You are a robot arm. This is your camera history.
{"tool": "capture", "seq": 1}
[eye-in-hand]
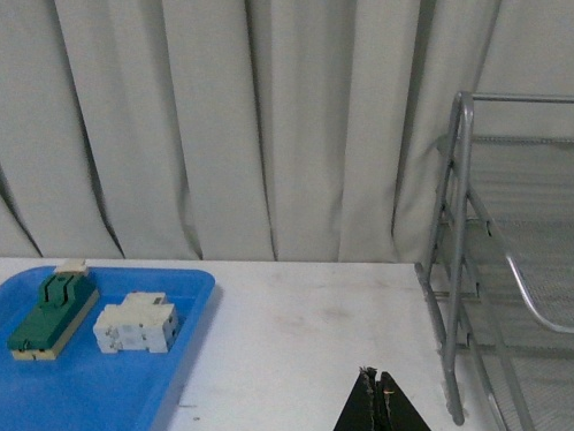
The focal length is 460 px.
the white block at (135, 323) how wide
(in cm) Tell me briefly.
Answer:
Looks like 8.7 cm.
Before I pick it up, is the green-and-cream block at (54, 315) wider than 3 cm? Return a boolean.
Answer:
true
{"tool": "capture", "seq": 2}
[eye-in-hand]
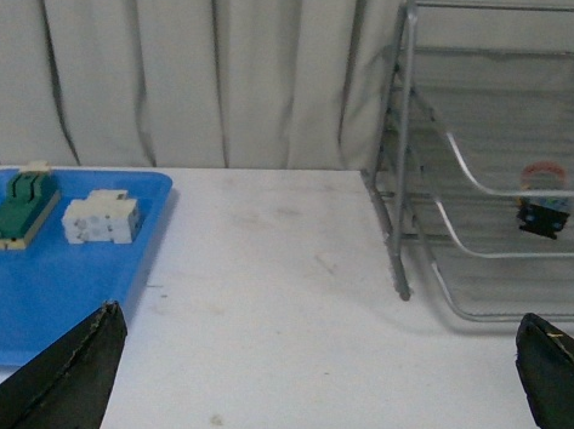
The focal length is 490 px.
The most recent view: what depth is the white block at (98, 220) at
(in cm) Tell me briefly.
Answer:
Roughly 56.5 cm.
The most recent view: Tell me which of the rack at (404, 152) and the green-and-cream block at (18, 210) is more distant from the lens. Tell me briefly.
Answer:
I'd go with the green-and-cream block.
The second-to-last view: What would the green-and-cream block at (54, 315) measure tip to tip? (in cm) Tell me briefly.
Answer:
Probably 12.8 cm.
